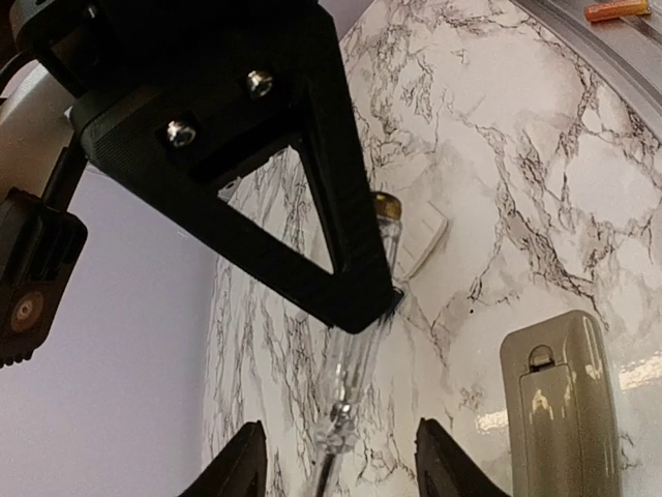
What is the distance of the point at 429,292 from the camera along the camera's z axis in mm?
218

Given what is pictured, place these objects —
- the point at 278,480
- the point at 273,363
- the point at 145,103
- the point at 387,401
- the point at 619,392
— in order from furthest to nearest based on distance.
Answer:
the point at 273,363, the point at 278,480, the point at 387,401, the point at 619,392, the point at 145,103

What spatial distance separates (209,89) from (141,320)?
2.263 feet

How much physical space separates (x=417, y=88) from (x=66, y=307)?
70.4 centimetres

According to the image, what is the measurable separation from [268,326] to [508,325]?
0.308 m

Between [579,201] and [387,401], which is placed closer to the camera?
[579,201]

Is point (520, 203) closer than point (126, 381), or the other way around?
point (520, 203)

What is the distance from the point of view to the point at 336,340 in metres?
0.285

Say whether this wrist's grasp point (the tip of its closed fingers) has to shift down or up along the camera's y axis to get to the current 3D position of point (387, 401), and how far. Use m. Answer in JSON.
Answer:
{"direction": "down", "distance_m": 0.045}

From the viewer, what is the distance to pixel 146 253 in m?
0.697

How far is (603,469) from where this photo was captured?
0.089 m

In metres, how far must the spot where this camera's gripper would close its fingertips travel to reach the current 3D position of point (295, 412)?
0.243

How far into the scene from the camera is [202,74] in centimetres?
6.4

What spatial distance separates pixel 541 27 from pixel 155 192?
0.841 feet

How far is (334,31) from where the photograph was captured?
71 millimetres

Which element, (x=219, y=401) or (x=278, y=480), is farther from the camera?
(x=219, y=401)

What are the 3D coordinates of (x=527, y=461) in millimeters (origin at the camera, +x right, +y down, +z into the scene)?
(78, 84, 112)

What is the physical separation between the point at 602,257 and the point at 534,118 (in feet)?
0.314

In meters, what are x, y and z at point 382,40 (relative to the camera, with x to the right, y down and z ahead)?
(0.055, -0.264, 0.373)

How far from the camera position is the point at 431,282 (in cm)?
21.8

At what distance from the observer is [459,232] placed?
21.0 cm

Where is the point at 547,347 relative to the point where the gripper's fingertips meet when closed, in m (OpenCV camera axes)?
(0.086, -0.015, 0.030)

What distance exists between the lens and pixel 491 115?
0.206 m

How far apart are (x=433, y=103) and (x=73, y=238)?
26.5cm

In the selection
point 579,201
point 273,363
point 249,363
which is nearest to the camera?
point 579,201

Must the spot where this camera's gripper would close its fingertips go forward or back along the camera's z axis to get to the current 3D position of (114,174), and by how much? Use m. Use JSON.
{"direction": "back", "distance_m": 0.031}

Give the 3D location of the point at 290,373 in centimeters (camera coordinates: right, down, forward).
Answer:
(-4.8, 11.9, 34.1)
